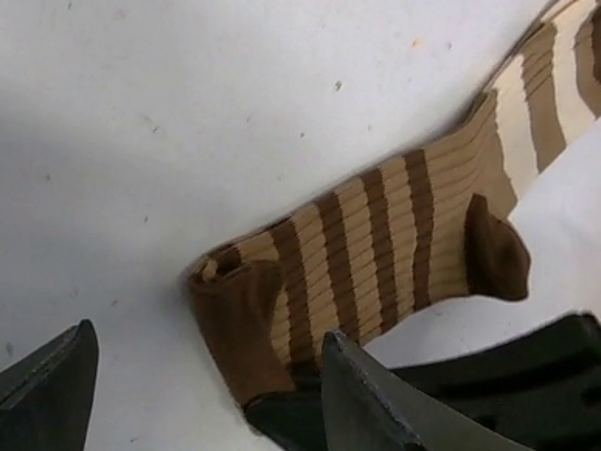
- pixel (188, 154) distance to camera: 0.192 metres
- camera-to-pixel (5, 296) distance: 0.162 metres
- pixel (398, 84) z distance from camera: 0.250 metres
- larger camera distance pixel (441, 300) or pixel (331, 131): pixel (441, 300)
